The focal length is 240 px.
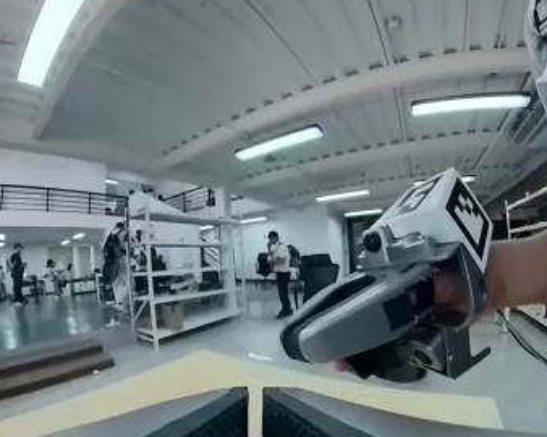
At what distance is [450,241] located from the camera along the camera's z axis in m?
0.160

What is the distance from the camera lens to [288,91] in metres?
2.584

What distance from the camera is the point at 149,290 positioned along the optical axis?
283.5 cm

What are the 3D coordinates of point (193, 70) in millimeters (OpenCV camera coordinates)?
(-712, -1406, 2125)

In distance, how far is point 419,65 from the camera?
203.3cm

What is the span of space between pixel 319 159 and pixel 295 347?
4587 millimetres

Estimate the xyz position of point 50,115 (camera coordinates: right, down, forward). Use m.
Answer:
(-2.443, -1.296, 2.139)

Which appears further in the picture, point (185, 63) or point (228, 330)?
point (228, 330)

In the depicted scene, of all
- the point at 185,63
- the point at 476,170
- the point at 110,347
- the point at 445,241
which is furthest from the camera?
the point at 476,170

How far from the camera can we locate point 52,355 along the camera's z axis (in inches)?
68.83

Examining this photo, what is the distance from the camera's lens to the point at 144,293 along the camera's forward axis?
3.113 metres

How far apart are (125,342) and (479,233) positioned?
3818 millimetres

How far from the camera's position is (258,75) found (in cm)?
230.4

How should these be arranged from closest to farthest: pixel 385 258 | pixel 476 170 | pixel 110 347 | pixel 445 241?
pixel 445 241 → pixel 385 258 → pixel 110 347 → pixel 476 170

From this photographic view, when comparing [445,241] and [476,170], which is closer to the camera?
[445,241]

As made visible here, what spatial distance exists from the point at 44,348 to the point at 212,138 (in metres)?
3.408

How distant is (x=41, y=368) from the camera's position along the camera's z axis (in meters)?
1.572

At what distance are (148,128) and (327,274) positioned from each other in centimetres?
305.2

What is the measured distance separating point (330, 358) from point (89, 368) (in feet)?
9.607

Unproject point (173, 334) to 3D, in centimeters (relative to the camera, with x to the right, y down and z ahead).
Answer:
(-147.8, 167.9, 316.2)

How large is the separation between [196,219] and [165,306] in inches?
57.34

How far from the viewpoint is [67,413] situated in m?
0.380

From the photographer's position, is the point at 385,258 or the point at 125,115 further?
the point at 125,115
